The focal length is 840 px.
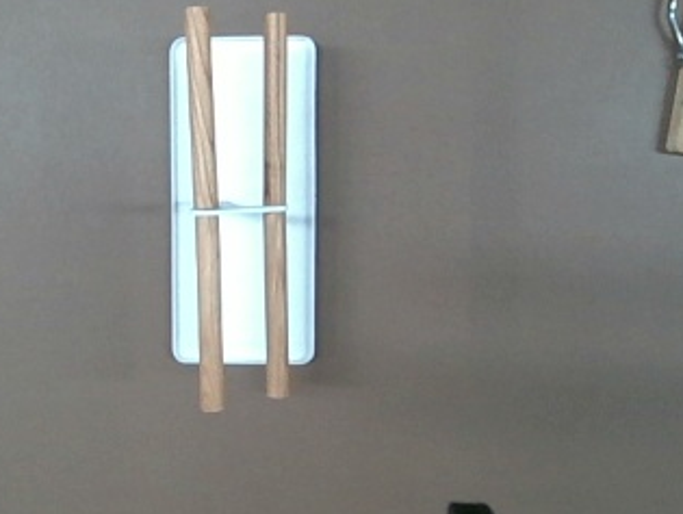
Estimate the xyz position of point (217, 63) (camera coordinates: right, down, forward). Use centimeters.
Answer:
(-9.1, -14.1, 60.6)

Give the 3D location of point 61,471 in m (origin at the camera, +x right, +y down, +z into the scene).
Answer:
(-0.216, 0.166, 0.634)

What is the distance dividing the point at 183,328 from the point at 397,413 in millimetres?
174

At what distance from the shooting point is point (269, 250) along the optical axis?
55.6 centimetres

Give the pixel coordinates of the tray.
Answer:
(246, 202)

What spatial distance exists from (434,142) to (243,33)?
0.529 feet

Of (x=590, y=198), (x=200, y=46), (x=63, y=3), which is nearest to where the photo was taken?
(x=200, y=46)

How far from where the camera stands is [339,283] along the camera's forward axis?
633mm

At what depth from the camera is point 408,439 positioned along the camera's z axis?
649mm

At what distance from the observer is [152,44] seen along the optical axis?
0.60 metres

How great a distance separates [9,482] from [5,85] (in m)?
0.30

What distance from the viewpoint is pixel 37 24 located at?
23.52 inches

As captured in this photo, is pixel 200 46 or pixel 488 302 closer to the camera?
pixel 200 46

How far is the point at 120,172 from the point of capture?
0.61 meters

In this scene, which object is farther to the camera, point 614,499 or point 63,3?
point 614,499

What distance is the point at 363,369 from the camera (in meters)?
0.64

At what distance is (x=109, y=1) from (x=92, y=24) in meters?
0.02

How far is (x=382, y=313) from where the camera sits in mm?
637
